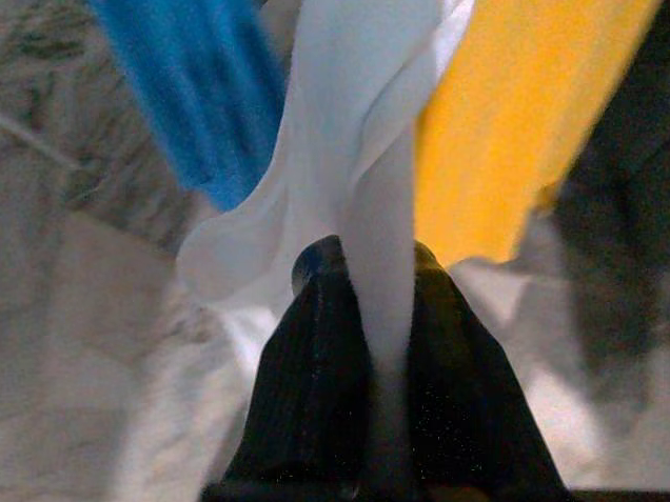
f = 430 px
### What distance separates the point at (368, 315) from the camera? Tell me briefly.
Its depth is about 6.4 cm.

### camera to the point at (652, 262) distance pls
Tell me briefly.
Maybe 79.5 cm.

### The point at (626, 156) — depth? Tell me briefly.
80.6 cm or so.

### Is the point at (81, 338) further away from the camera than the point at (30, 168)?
No.

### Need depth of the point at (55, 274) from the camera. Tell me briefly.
Depth: 81.8 cm.

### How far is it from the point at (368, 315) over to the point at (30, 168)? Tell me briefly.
It comes to 110.8 cm.

